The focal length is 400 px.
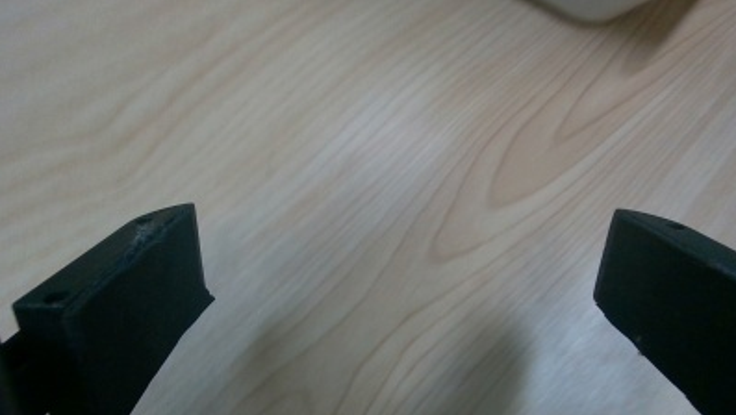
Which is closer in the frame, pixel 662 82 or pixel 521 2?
pixel 662 82

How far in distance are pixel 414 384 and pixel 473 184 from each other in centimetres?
6.7

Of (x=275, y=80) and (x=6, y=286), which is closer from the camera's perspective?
(x=6, y=286)

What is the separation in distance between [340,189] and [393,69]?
0.060 m

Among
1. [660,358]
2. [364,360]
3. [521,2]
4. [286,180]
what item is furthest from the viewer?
[521,2]

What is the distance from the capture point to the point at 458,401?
108 mm

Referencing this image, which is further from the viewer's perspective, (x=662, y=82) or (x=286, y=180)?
(x=662, y=82)

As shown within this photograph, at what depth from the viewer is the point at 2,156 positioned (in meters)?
0.140

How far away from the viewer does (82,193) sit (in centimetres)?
13.4

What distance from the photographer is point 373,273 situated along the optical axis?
0.404ft

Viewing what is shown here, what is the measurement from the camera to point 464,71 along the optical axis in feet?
0.536

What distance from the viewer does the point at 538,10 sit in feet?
0.597

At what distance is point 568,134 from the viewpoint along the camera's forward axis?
149mm

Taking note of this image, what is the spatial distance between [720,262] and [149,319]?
0.302 feet

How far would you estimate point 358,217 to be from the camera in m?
0.132

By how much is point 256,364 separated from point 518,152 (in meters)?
0.111

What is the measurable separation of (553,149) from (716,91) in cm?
7.7

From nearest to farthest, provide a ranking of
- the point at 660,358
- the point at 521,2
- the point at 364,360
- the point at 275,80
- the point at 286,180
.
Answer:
the point at 660,358, the point at 364,360, the point at 286,180, the point at 275,80, the point at 521,2

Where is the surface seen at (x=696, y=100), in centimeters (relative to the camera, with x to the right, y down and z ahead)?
(12.8, -4.2, 15.8)

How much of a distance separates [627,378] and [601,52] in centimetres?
13.0

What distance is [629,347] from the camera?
115 mm

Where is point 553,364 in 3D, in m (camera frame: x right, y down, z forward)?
(0.052, 0.044, 0.112)

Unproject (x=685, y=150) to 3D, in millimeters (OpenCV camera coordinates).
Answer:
(116, -21, 147)
